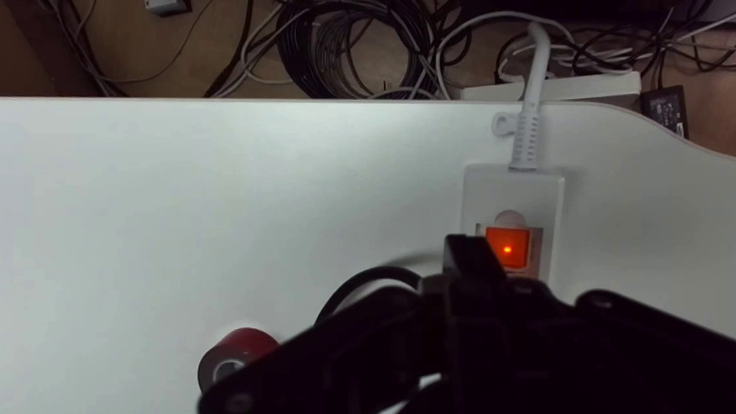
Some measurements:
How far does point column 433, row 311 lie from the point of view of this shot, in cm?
12.4 cm
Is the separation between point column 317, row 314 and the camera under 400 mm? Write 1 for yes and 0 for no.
1
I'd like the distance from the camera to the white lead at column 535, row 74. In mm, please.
254 mm
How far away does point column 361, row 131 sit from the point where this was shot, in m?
0.284 m
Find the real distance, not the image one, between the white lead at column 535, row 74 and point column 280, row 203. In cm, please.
16.7 cm
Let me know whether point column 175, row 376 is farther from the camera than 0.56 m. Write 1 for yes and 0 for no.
0
